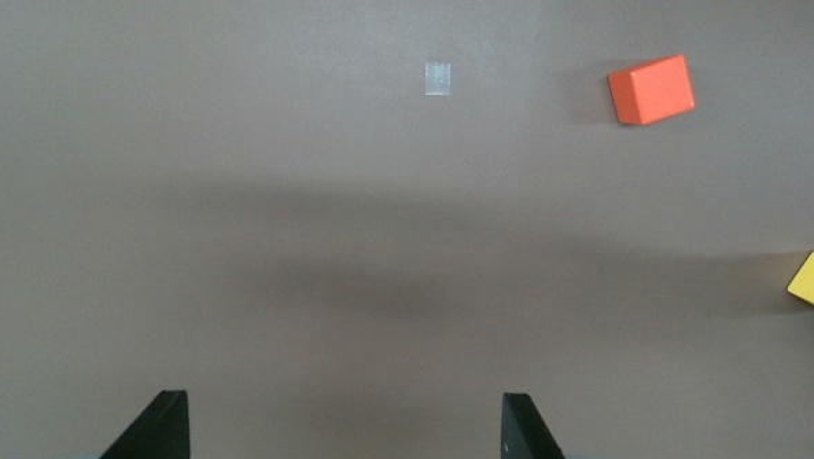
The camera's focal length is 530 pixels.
1. How far sideways, vertically and forward or back is the cube at 652,91 from the tool tip?
[A] left 249 mm, then down 134 mm, then forward 314 mm
[B] right 249 mm, then up 134 mm, then forward 314 mm
[C] left 249 mm, then up 134 mm, then forward 314 mm
[D] right 249 mm, then down 134 mm, then forward 314 mm
B
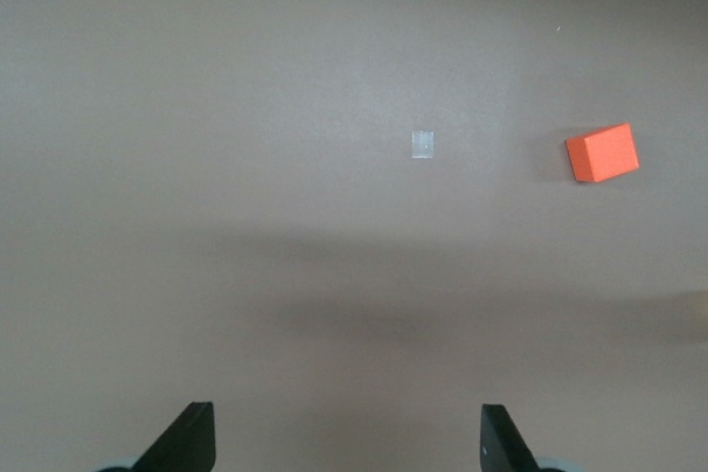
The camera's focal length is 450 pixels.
2. How far sideways, vertically and forward or back is the cube at 601,153 from the tool tip?
[A] right 243 mm, then down 129 mm, then forward 318 mm
[B] right 243 mm, then up 129 mm, then forward 318 mm
[C] left 243 mm, then down 129 mm, then forward 318 mm
[D] left 243 mm, then up 129 mm, then forward 318 mm
B
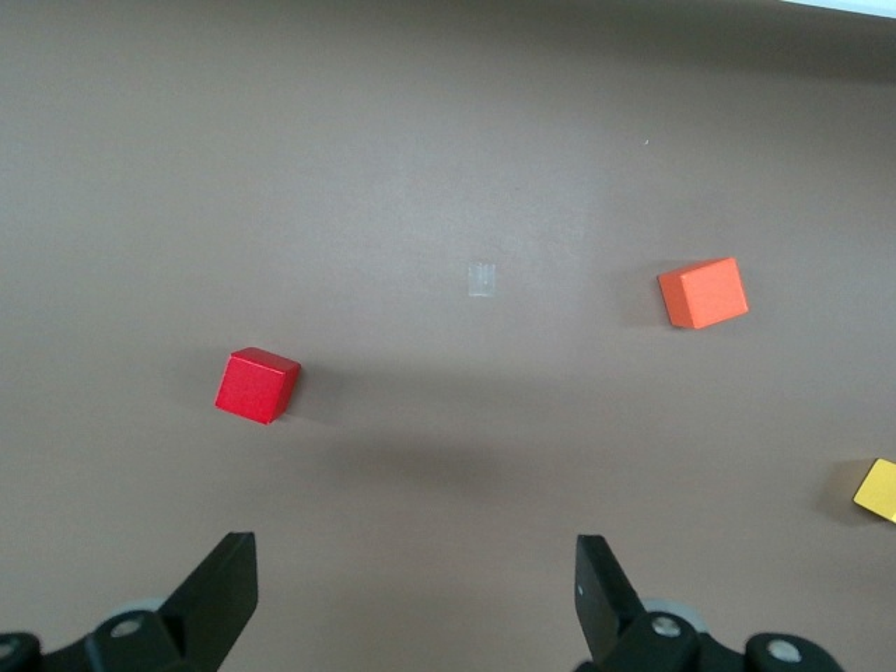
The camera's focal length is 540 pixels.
3. How far sideways, vertically and forward or back is the red block at 259,378 from the tool tip?
[A] right 151 mm, then up 6 mm, then forward 290 mm
[B] left 151 mm, then up 6 mm, then forward 290 mm
B
